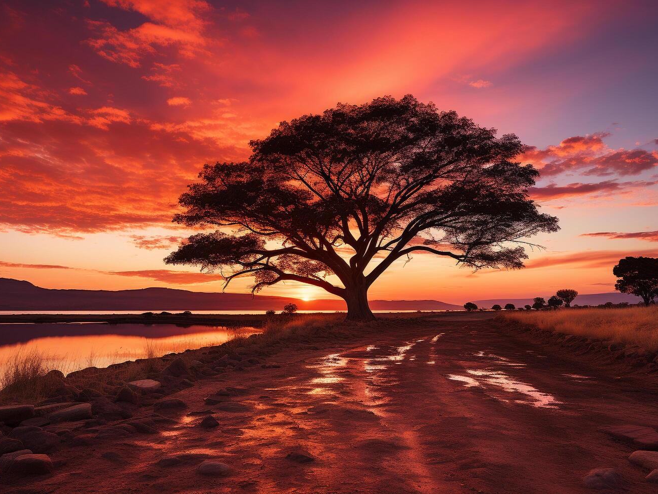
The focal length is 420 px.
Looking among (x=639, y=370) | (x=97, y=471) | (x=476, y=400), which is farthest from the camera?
(x=639, y=370)

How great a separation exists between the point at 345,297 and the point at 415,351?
16.2 meters

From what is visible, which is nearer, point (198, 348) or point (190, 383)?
point (190, 383)

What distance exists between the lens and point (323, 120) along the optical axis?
88.7 ft

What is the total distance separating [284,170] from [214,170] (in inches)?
181

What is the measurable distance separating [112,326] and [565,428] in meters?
38.9

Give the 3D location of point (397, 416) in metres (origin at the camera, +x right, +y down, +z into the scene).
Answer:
(0.91, 2.25, 5.65)

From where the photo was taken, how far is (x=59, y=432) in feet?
15.7

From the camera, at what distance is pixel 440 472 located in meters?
3.75

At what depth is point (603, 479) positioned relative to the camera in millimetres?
3579

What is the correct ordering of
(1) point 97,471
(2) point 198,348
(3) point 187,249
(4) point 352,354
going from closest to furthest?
1. (1) point 97,471
2. (4) point 352,354
3. (2) point 198,348
4. (3) point 187,249

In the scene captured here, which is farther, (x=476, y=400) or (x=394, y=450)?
(x=476, y=400)

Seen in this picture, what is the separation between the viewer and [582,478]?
3.70 metres

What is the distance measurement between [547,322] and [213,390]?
21.0 meters

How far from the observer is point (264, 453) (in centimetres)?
422

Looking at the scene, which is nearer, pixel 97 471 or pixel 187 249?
pixel 97 471

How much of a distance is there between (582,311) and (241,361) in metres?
25.2

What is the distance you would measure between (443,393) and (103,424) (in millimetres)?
5098

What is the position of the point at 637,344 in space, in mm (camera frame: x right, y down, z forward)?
(8880, 2803, 12460)

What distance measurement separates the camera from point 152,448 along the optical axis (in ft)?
14.7

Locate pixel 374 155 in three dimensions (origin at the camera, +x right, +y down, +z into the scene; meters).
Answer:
(2.99, -6.05, 27.73)

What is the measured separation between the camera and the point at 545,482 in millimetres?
3580

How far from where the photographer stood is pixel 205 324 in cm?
4183
